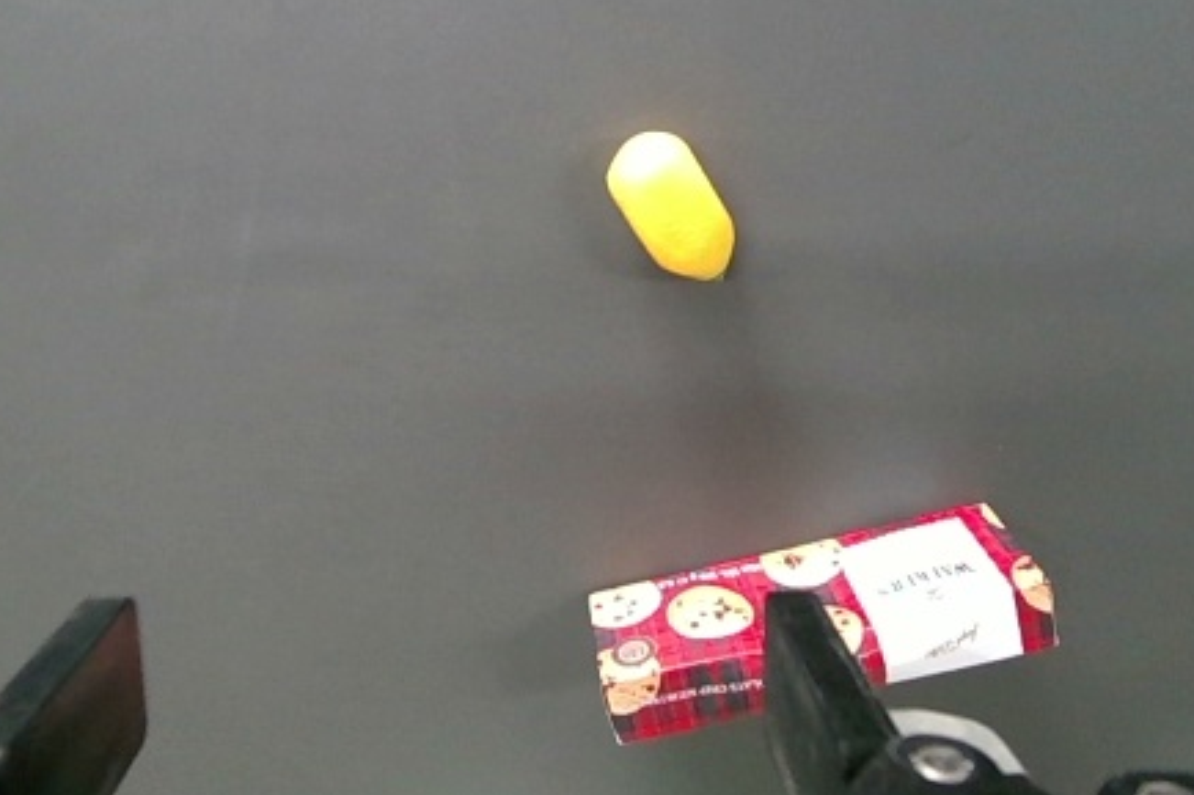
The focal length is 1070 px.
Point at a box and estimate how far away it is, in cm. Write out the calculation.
Pixel: (939, 592)
Opposite edges: (599, 669), (1039, 569)
Size in the image = √((1039 - 599)² + (669 - 569)²) = 451 px
Real size ≈ 24.7 cm
Depth = focal length · real size / size in the image = 1070 · 24.7 / 451 = 58.6 cm
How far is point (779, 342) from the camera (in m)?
0.60
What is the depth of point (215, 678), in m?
0.64
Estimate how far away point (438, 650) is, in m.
0.64
